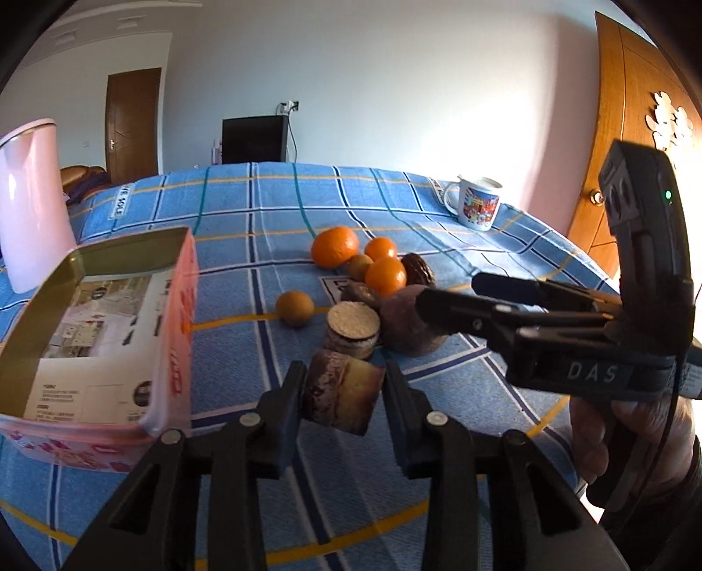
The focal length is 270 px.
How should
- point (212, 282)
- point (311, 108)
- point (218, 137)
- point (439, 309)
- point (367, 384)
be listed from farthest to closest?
point (218, 137)
point (311, 108)
point (212, 282)
point (439, 309)
point (367, 384)

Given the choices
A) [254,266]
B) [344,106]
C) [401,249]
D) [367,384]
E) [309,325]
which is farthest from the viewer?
[344,106]

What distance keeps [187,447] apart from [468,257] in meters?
0.36

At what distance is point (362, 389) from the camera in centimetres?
9.9

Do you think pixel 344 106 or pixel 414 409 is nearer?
pixel 414 409

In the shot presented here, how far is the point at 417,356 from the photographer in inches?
6.66

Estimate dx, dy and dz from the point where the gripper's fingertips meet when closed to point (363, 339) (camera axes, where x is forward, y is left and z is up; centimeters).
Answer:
(2.4, -1.2, 1.2)

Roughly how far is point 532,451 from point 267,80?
2240mm

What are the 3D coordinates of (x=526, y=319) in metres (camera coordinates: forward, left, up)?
(0.085, -0.070, -0.007)

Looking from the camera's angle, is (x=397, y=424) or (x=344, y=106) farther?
(x=344, y=106)

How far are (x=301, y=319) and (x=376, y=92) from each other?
4.736ft

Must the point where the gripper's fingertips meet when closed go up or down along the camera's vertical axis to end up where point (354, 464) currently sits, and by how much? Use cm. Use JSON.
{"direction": "down", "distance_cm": 4.6}

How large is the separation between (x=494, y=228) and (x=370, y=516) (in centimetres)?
55.3

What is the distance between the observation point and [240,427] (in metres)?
0.07

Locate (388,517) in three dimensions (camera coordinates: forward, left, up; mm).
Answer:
(91, -20, -98)

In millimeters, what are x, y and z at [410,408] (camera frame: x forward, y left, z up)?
(85, -23, -37)

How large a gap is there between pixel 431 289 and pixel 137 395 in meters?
0.18

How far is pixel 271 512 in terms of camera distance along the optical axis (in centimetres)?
8.9

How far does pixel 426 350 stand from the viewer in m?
0.16

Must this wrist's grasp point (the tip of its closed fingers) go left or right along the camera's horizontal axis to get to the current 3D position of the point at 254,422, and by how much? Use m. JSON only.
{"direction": "left", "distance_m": 0.028}

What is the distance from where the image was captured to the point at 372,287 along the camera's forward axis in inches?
8.71

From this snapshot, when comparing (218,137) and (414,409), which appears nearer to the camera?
(414,409)

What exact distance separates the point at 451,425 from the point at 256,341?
0.14 metres

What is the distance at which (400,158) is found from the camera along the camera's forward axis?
121.0 centimetres

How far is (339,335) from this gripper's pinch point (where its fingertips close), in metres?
0.03

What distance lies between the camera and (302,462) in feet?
0.37

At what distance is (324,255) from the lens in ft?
0.80
